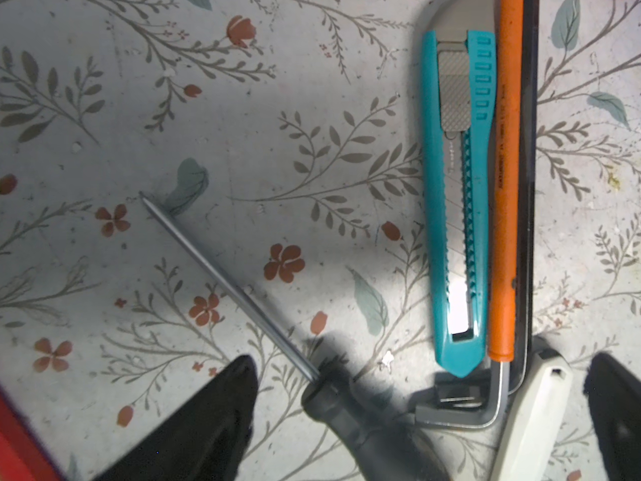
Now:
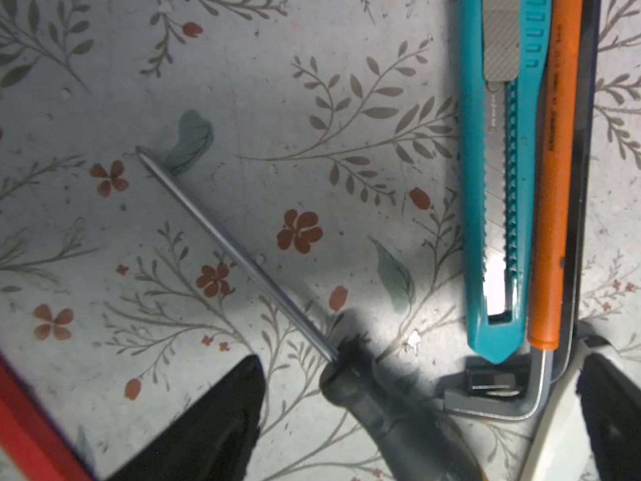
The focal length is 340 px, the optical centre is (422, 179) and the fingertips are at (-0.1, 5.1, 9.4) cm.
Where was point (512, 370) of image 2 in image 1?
[476, 384]
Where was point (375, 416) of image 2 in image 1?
[352, 429]
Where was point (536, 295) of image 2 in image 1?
[493, 313]
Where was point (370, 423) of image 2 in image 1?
[347, 435]
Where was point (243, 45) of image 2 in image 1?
[237, 103]
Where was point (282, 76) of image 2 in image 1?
[270, 129]
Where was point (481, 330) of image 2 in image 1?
[447, 347]
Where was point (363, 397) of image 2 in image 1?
[340, 411]
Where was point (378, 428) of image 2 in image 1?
[354, 440]
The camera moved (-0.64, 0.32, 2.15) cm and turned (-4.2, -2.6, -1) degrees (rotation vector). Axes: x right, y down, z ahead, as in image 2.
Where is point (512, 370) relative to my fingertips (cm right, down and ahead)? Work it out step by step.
Same point in image 1: (476, 384)
Lens distortion: small
With the camera's turn undone = (476, 384) rotated by (4.2, 2.6, 1) degrees = (486, 354)
Parallax in x = 486 - 512 = -26 px
Pixels from centre = 486 - 422 = 64 px
Depth = (focal length × move right - pixels from centre × move ahead) / parallax = (340 × (-0.64) - 64 × 2.15) / (-26) = (-217.6 - 137.6) / (-26) = -355.2 / (-26) = 13.7 cm
Right of the camera ≈ 3.6 cm
Down from the camera ≈ 7.2 cm
Offset = (right, down, depth) - fingertips = (3.6, 7.2, 13.7) - (-0.1, 5.1, 9.4) = (3.7, 2.1, 4.3) cm
Would closing now pinch that exact spot? no
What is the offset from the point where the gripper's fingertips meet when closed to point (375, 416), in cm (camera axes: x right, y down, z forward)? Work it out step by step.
Same point in image 1: (352, 429)
Lens distortion: small, but non-square pixels can throw off triangulation
Depth by eye ≈ 12.1 cm
Right of the camera ≈ -1.6 cm
Down from the camera ≈ 7.9 cm
Offset = (right, down, depth) - fingertips = (-1.6, 7.9, 12.1) - (-0.1, 5.1, 9.4) = (-1.5, 2.8, 2.7) cm
Would closing now pinch that exact spot? no
